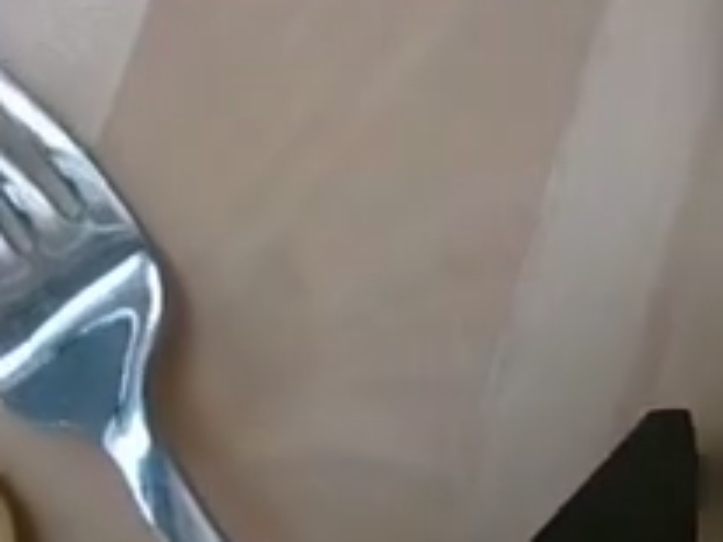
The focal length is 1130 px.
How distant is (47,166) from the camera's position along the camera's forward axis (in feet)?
0.419

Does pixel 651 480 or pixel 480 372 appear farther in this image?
pixel 480 372

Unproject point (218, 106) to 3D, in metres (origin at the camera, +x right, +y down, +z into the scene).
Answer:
(-0.014, -0.017, 0.124)

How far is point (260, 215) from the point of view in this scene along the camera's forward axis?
12.1cm

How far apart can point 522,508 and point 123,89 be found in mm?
61

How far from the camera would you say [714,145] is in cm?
10.9

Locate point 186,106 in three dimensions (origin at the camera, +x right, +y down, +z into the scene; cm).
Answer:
(-1.7, -1.7, 12.5)

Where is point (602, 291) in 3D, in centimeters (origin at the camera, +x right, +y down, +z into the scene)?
(2.4, 0.2, 11.0)

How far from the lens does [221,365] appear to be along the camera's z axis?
12.0cm

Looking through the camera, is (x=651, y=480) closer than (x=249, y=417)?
Yes

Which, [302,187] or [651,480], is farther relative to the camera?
[302,187]

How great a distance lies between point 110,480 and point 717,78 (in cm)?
7.3

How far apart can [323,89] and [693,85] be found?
0.126 ft

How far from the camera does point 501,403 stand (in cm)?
11.2

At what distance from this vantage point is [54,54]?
130 mm

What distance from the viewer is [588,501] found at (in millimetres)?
80

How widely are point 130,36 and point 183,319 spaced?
31 millimetres

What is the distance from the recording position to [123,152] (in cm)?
12.6

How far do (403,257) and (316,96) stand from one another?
0.020 m

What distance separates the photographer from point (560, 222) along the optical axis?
113mm
